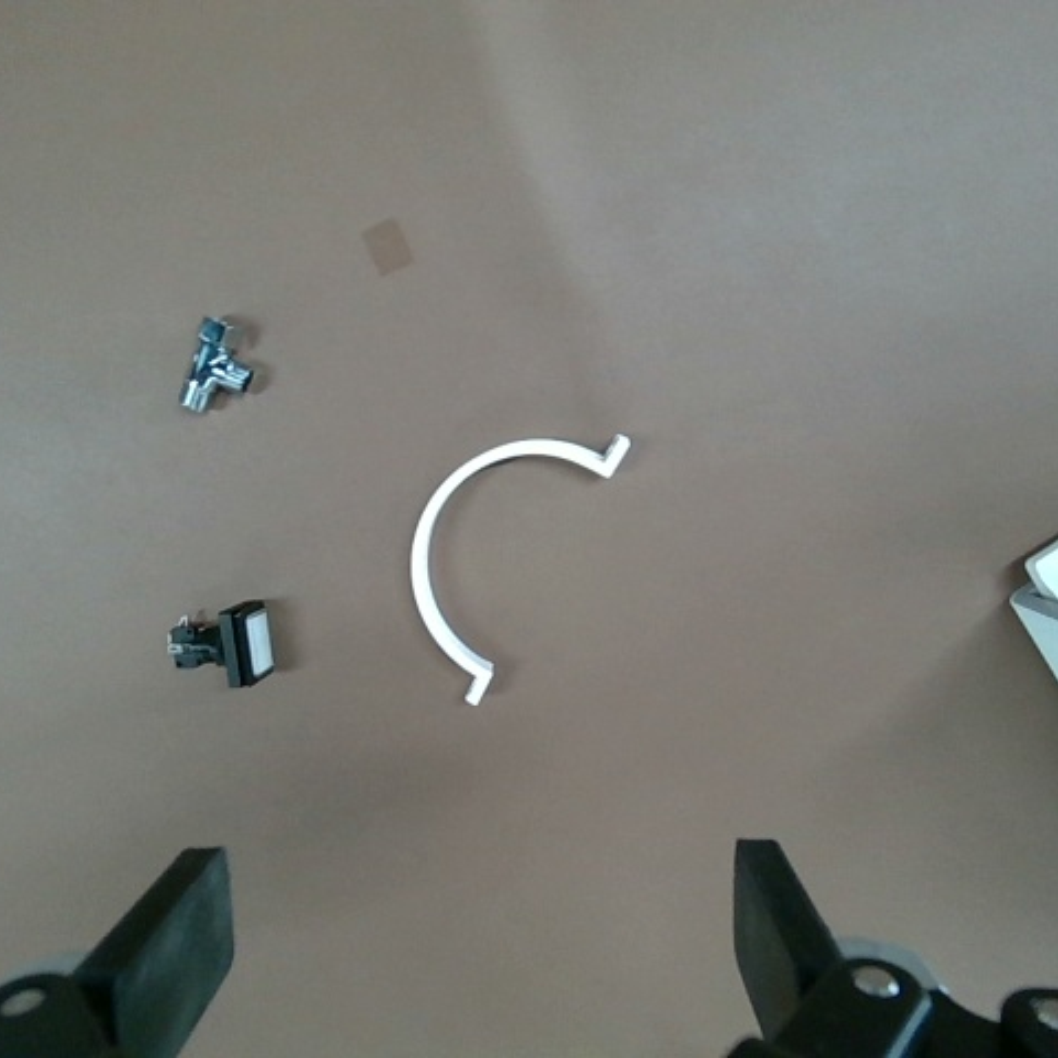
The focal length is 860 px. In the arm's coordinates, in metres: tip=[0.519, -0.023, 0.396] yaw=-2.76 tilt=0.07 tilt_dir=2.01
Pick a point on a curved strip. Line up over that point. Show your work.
Curved strip: pixel (605, 463)
Where the gripper would land: (522, 535)
Offset right in the image ≈ 0.053 m
Offset up in the image ≈ 0.047 m
Image right, in the arm's axes = (cos(yaw), sin(yaw)) = (cos(-2.76), sin(-2.76)) = (-0.928, -0.372)
Image up, in the arm's axes = (-sin(yaw), cos(yaw)) = (0.372, -0.928)
Move = offset right × image right + offset up × image up = 0.053 × (-0.928, -0.372) + 0.047 × (0.372, -0.928) = (-0.032, -0.063) m
Target = tip + move = (0.519, -0.023) + (-0.032, -0.063) = (0.487, -0.086) m
Distance to move = √((-0.032)² + (-0.063)²) = 0.071 m
Lined up before moving (within 0.02 m)? 0.071 ≥ 0.02, so no
